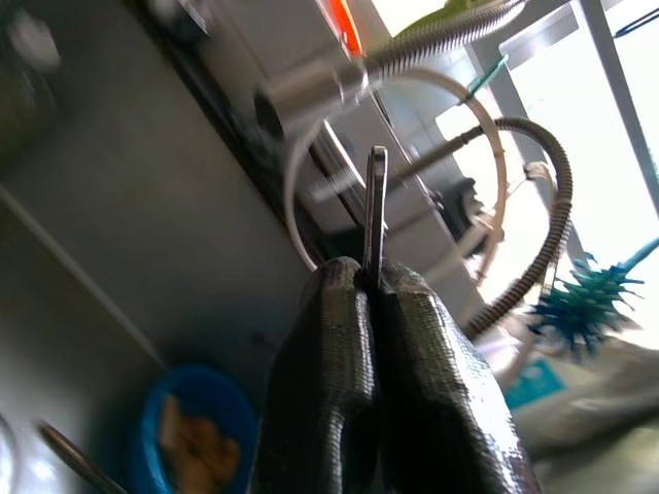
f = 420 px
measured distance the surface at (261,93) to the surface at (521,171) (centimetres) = 32.4
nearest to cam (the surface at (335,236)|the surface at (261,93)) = surface at (261,93)
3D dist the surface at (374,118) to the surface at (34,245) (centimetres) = 37.6
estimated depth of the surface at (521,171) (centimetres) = 41.4
